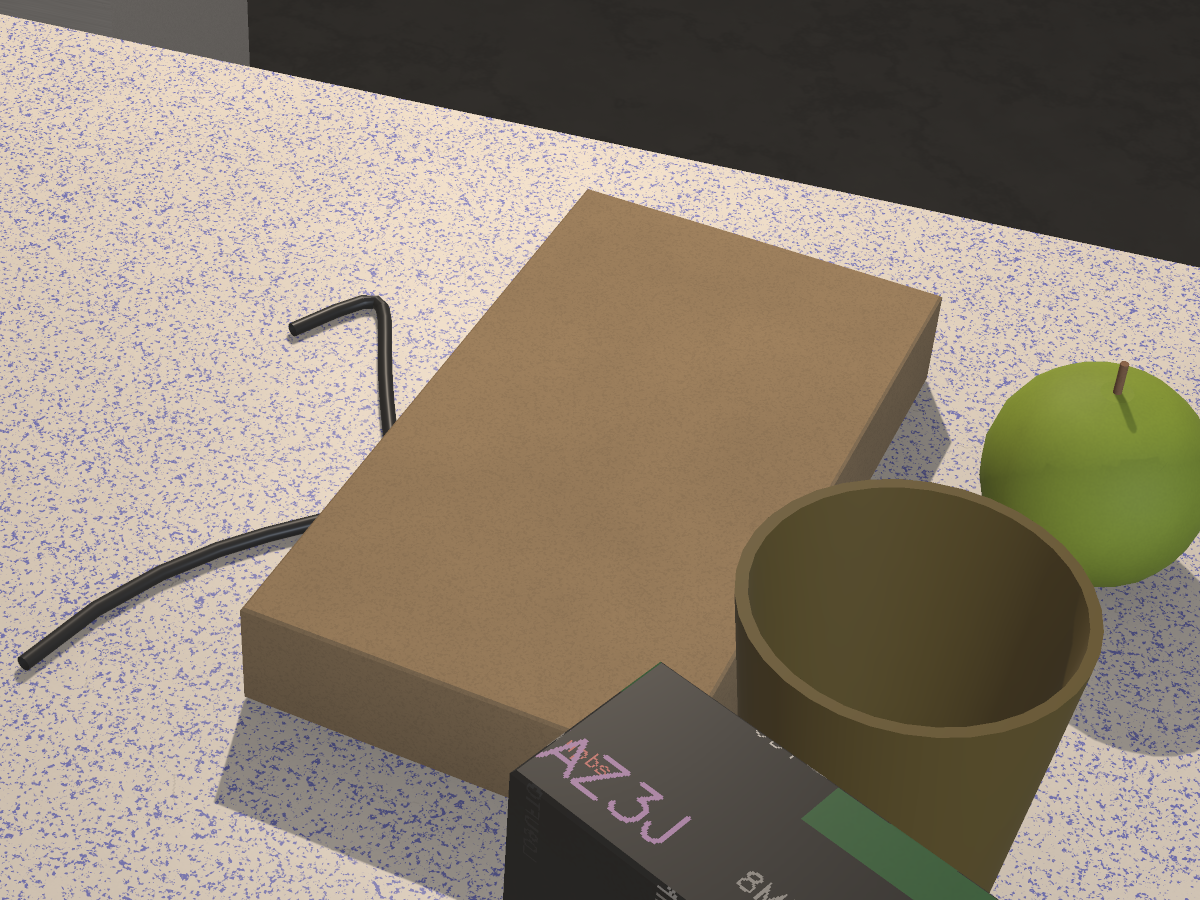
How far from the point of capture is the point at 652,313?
2.373 feet

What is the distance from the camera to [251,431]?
28.43 inches

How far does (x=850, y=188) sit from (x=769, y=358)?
126.8 centimetres

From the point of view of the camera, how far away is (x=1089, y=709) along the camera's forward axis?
65.5cm

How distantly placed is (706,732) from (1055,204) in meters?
1.61

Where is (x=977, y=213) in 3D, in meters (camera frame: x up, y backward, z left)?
(0.192, -1.939, -0.306)

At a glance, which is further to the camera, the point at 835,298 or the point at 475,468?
the point at 835,298

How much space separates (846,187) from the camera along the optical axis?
1.96 metres

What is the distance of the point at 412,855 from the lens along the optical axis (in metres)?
0.60

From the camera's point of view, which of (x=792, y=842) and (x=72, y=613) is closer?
(x=792, y=842)

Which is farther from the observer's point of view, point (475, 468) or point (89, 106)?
point (89, 106)

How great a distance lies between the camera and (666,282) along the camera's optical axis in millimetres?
736

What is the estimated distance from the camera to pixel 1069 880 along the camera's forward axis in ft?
2.00

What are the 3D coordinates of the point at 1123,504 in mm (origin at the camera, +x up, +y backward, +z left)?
(-15, -652, -143)

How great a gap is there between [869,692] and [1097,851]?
0.257ft

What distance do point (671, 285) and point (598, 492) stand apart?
0.328ft

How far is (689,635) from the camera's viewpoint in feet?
2.03

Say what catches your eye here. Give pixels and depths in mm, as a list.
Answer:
- box (582, 489): 660 mm
